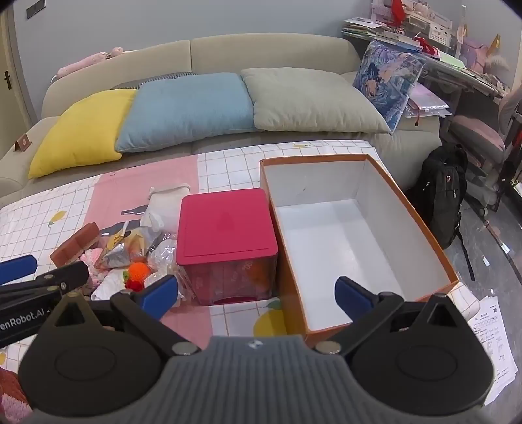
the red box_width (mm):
117
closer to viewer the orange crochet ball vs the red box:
red box
